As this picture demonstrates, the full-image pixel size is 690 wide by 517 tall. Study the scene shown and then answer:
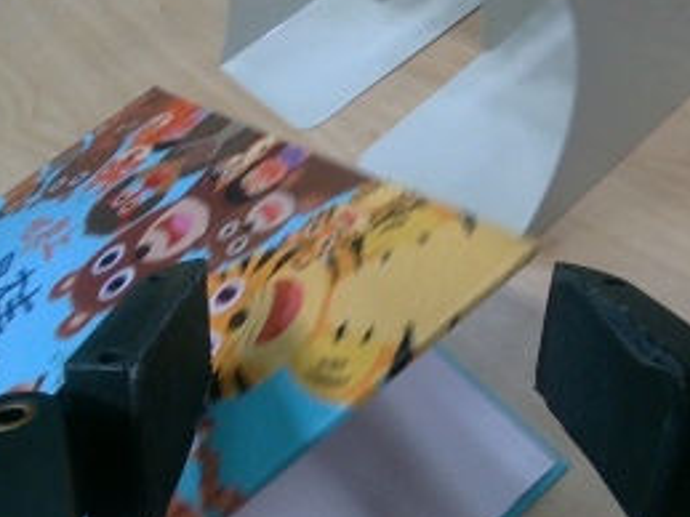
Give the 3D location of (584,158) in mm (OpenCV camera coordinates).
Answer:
(79, -33, 195)

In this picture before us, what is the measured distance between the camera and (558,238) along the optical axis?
0.206 m

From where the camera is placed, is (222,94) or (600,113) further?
(222,94)

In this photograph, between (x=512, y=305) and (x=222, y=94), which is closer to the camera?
(x=512, y=305)

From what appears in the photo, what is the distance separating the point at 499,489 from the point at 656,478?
0.099 metres

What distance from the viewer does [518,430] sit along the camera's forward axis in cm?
17.2

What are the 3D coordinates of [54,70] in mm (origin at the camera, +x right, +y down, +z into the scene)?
(-188, -121, 368)

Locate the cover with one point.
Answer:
[382, 289]

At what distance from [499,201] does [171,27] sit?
24.7 centimetres

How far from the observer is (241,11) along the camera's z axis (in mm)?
308

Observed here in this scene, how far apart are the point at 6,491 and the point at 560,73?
255mm

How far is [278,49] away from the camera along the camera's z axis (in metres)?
0.313

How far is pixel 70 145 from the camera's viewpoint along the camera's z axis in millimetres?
312

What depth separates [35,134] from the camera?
1.084ft

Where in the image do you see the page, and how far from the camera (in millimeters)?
[382, 505], 170 millimeters

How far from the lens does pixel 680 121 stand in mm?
223

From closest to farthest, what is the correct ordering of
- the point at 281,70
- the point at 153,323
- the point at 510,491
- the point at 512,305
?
1. the point at 153,323
2. the point at 510,491
3. the point at 512,305
4. the point at 281,70

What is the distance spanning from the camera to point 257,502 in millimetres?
179
